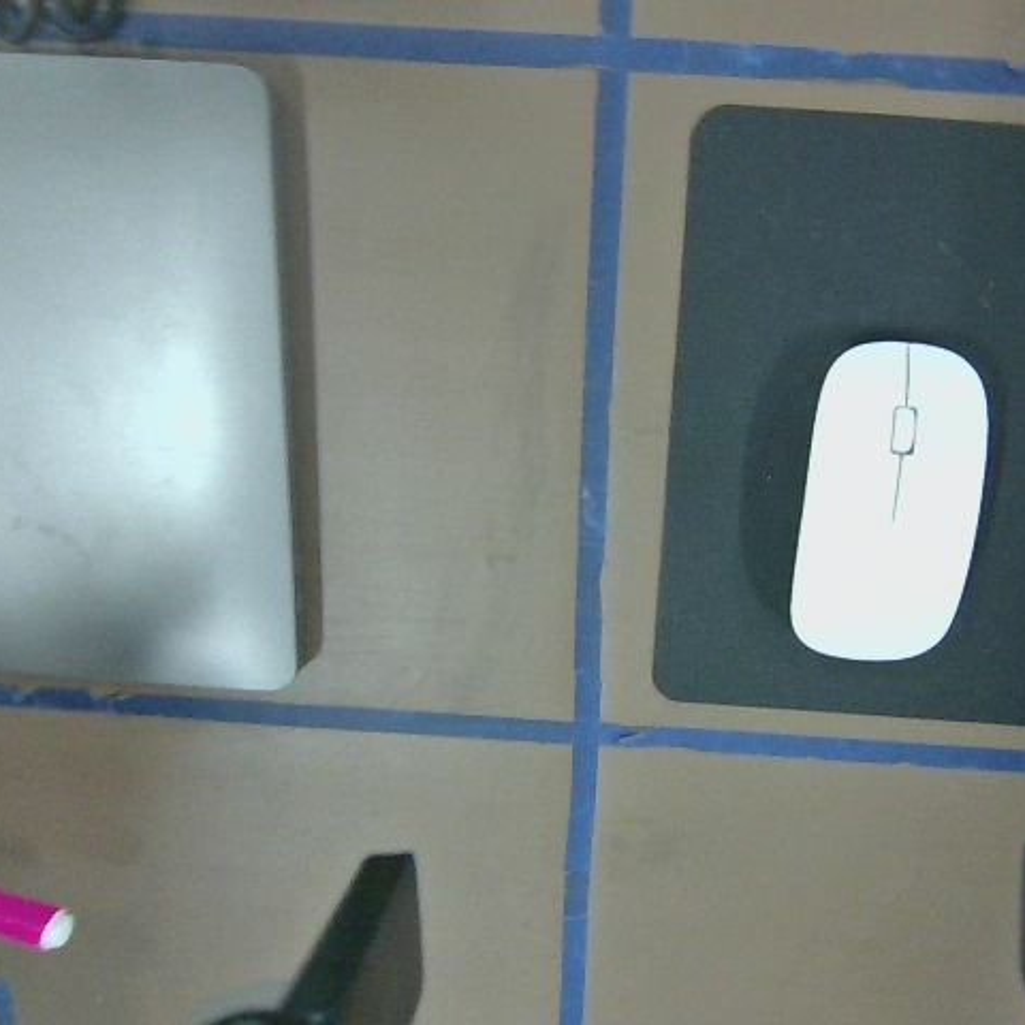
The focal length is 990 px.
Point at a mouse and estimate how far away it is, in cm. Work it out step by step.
Position in the image: (900, 428)
Opposite edges: (871, 660), (913, 342)
Size in pixels = sqrt((913 - 871)^2 + (660 - 342)^2) = 321 px
True size ≈ 11.1 cm
Distance = focal length * true size / size in pixels = 990 * 11.1 / 321 = 34.2 cm
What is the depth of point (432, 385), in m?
0.341
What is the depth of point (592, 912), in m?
0.403
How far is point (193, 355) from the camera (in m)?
0.333
